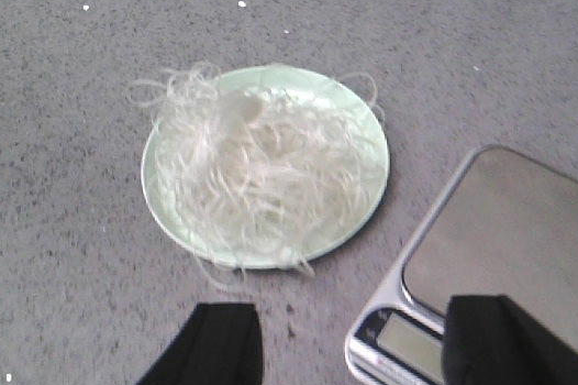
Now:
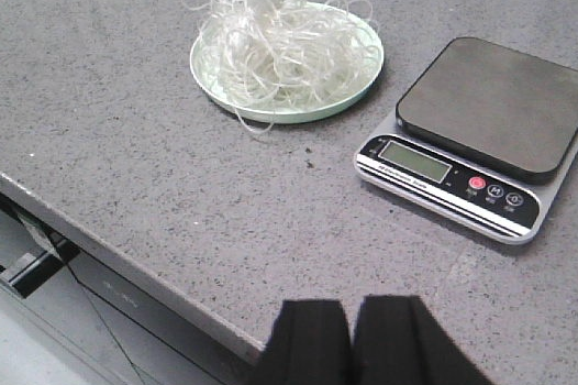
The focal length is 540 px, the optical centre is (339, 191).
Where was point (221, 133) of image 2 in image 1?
[180, 279]
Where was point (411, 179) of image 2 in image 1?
[417, 384]
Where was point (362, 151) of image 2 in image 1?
[356, 332]
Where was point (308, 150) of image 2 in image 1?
[289, 308]
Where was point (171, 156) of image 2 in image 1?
[117, 319]
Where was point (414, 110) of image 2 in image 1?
[425, 277]
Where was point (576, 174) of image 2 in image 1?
out of view
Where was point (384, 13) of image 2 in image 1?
[391, 74]
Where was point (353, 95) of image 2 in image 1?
[347, 231]
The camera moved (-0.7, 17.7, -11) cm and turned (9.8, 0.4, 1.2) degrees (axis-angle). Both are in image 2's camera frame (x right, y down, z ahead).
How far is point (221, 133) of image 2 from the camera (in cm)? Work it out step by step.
In image 1: (180, 279)
Lens distortion: small
With the camera's turn undone = (180, 279) rotated by (-9.8, -0.4, -1.2) degrees = (172, 381)
Parallax in y = 381 - 133 = 248 px
Pixels from centre = 381 - 191 = 190 px
Depth = (focal length * move down - pixels from centre * move ahead) / parallax = (540 * 17.7 - 190 * (-11)) / 248 = (9558 - (-2090)) / 248 = 11648 / 248 = 47.0 cm
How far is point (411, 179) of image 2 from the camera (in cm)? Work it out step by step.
In image 1: (417, 384)
Lens distortion: small
With the camera's turn undone = (417, 384) rotated by (-9.8, -0.4, -1.2) degrees = (425, 494)
Parallax in y = 494 - 179 = 315 px
Pixels from centre = 494 - 191 = 303 px
Depth = (focal length * move down - pixels from centre * move ahead) / parallax = (540 * 17.7 - 303 * (-11)) / 315 = (9558 - (-3333)) / 315 = 12891 / 315 = 40.9 cm
